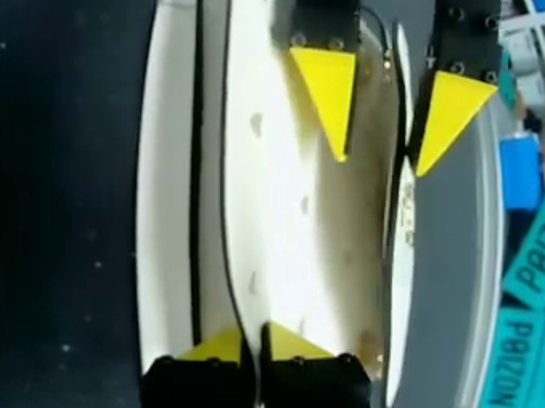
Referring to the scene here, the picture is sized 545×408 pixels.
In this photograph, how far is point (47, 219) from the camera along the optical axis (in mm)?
99

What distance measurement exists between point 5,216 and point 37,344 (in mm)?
47

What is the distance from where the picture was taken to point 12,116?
0.293 feet

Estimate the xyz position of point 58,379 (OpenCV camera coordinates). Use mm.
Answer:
(-78, 66, 96)

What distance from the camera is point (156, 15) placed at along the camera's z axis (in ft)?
0.418

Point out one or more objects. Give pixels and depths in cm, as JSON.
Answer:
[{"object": "bag", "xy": [278, 214], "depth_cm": 12.8}]

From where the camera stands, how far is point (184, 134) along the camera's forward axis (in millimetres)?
132

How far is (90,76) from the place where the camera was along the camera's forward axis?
0.360 ft

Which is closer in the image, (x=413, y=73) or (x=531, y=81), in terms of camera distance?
(x=413, y=73)

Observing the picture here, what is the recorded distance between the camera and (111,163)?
0.117 m

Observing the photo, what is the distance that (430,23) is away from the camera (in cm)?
39.0

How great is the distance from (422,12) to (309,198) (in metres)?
0.389

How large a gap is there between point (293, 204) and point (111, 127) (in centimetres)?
7.7

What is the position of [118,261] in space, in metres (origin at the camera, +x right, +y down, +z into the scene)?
(-0.057, 0.022, 0.117)

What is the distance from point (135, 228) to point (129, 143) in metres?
0.033

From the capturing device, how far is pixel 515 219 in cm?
78.4

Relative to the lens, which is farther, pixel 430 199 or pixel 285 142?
pixel 430 199

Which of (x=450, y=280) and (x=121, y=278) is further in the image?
(x=450, y=280)
